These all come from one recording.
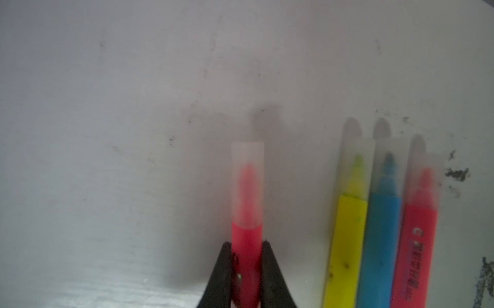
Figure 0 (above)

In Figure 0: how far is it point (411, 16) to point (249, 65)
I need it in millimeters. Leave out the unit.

131

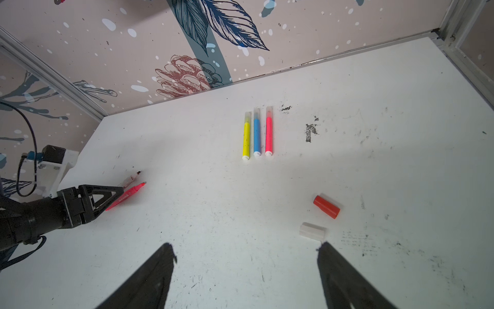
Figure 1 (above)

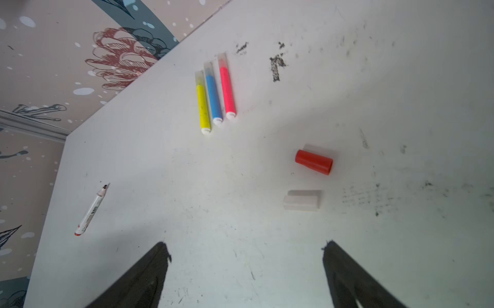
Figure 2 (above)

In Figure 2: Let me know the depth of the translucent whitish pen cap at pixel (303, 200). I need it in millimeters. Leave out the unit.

199

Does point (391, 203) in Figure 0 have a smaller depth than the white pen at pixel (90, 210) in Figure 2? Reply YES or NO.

YES.

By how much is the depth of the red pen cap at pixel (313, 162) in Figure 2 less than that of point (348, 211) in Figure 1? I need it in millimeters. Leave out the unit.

84

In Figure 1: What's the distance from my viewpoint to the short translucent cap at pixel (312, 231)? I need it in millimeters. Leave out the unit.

278

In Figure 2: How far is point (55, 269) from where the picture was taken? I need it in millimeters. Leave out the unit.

439

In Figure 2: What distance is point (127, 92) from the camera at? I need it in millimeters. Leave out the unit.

504

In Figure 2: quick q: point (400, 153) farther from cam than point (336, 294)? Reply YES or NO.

YES.

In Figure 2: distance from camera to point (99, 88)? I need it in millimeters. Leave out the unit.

560

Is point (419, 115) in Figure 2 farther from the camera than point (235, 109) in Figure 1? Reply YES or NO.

NO.

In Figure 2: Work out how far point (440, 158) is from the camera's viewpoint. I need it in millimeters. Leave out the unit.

154

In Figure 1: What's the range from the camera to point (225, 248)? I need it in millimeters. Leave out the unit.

309

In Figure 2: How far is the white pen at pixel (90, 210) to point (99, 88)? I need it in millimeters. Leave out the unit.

374

